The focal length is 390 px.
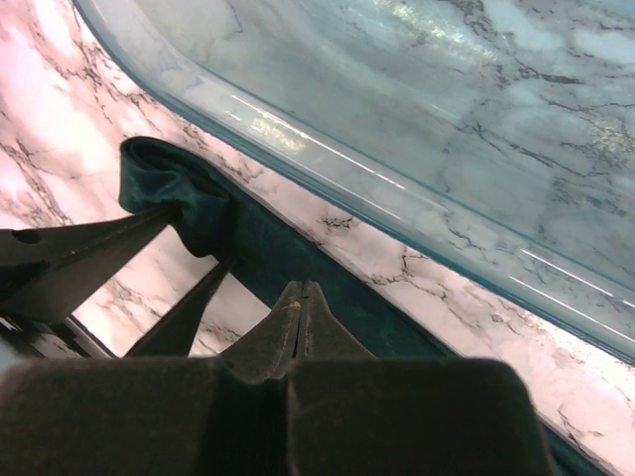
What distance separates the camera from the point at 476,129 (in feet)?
0.501

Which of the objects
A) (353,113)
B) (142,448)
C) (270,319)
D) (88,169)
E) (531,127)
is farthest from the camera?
(88,169)

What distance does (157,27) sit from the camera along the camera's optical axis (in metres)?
0.196

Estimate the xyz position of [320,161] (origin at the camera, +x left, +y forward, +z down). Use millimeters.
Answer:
(0, 183, -37)

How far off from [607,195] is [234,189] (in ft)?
0.531

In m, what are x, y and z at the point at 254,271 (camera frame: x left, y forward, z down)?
(0.035, 0.210, 0.017)

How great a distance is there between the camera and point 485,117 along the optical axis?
150mm

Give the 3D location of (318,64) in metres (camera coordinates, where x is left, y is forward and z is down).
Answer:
(0.001, 0.170, -0.077)

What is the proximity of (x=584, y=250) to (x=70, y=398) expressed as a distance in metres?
0.172

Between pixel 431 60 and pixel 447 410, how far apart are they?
151mm

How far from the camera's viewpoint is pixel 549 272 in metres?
0.158

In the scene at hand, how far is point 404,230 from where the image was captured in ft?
0.581

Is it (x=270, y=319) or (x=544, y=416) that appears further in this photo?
(x=544, y=416)

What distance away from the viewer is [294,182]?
0.192m

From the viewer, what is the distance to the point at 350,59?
0.538ft

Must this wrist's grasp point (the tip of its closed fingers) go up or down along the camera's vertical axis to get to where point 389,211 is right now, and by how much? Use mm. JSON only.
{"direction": "up", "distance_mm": 33}

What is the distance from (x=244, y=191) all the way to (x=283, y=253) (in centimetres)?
3.8

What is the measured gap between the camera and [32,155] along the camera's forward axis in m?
0.266

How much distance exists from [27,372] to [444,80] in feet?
0.520

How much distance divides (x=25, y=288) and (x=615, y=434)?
0.239 m

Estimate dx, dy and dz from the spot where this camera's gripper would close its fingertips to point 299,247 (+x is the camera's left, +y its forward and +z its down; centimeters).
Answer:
(0.4, 4.7, -1.6)

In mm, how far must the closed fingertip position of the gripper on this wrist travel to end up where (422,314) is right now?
68

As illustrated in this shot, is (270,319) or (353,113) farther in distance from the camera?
(353,113)

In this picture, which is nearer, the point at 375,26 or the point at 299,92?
the point at 375,26

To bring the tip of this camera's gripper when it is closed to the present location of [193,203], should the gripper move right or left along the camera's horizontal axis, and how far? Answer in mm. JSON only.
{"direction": "left", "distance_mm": 58}

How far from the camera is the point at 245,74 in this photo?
185 millimetres

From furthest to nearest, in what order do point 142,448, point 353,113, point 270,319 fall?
1. point 353,113
2. point 270,319
3. point 142,448
